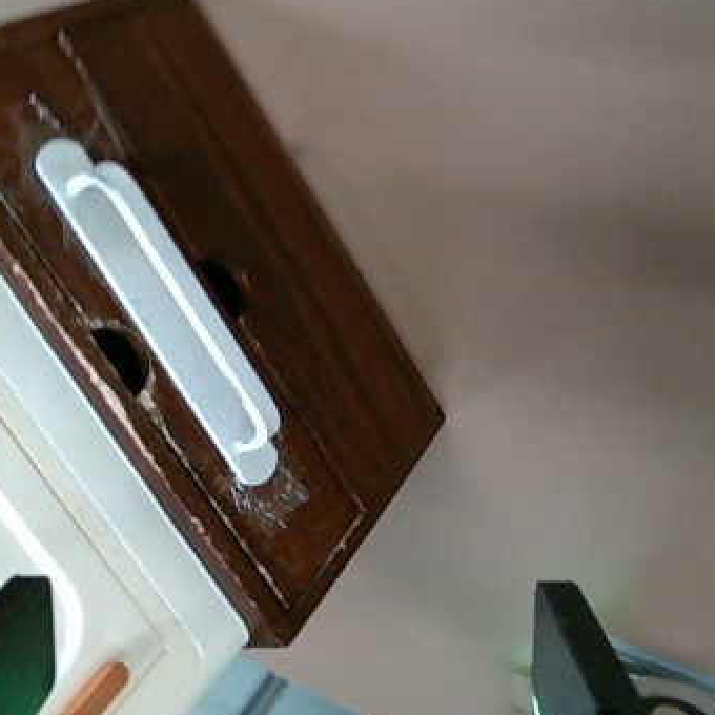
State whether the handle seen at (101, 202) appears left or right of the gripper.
left
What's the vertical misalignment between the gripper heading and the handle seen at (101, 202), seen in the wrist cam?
up by 5.2 cm
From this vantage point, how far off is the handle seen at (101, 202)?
41.8 cm
